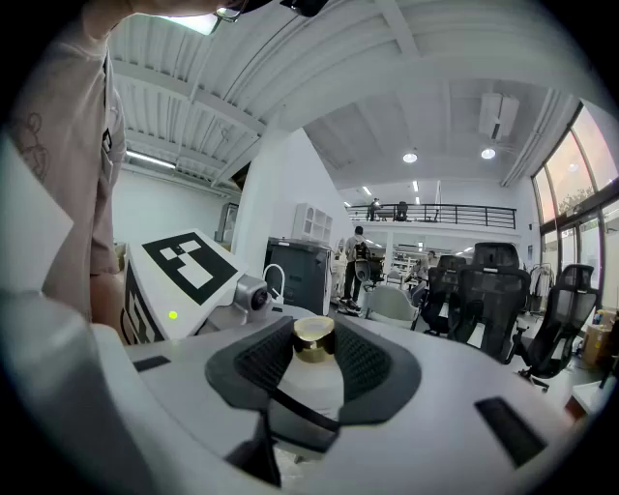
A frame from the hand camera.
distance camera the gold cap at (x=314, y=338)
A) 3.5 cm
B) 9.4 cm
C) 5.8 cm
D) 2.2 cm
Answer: B
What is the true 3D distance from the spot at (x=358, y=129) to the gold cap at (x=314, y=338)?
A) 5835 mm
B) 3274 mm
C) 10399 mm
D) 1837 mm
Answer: A
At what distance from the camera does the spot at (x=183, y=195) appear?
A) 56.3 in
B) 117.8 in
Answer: B
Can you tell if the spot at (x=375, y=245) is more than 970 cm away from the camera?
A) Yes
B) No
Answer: B
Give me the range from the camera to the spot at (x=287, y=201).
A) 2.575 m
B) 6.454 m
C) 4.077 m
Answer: A
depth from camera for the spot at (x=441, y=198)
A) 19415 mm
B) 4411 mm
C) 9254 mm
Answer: B
